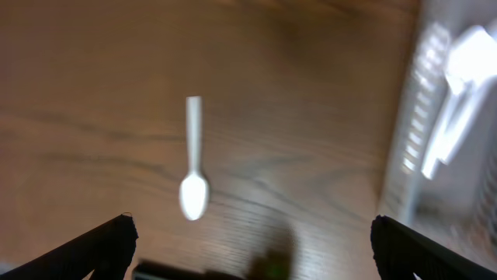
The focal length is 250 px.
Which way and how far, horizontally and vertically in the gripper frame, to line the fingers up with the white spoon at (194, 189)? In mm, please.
80 mm to the left, 148 mm down
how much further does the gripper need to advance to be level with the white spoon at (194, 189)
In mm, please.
221 mm
